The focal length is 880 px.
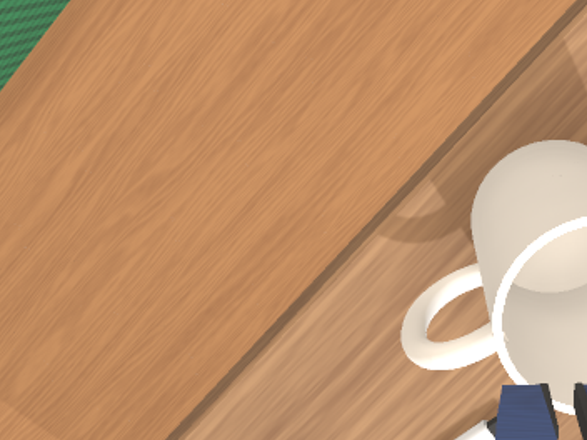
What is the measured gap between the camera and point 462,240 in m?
0.382

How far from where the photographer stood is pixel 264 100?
1.229 meters

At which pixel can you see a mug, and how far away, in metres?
[572, 282], 0.378 metres

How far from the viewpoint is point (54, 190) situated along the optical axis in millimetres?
1307

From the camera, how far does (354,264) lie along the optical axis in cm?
39.2

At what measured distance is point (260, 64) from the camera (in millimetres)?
1214

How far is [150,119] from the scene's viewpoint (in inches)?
49.51

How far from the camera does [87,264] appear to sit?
4.384ft

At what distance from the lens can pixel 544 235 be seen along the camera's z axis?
267 millimetres
